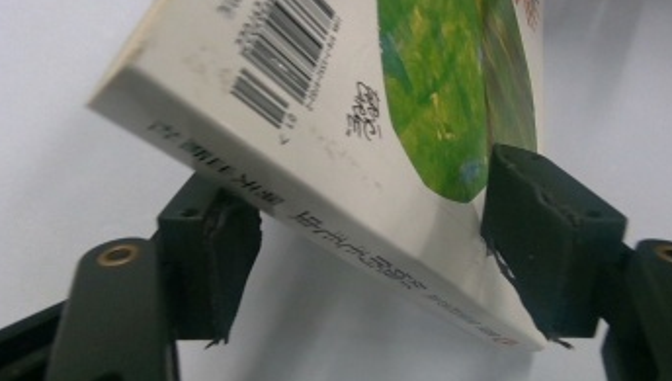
### What depth does the camera see the book at 323,94 at?
A: 15.6 centimetres
B: 7.4 centimetres
B

### Checking: how far is point 551,26 from my camera right now?
A: 51.5 centimetres
B: 32.1 centimetres
C: 20.1 centimetres
C

### camera to point 67,147 distance pls
A: 7.2 centimetres
B: 14.7 centimetres
C: 29.7 centimetres
D: 60.3 centimetres
B

### distance camera point 385,6
A: 15.4 centimetres
B: 8.8 centimetres
B

### Camera distance of point 489,280?
A: 4.9 centimetres
B: 10.2 centimetres
C: 21.1 centimetres
B

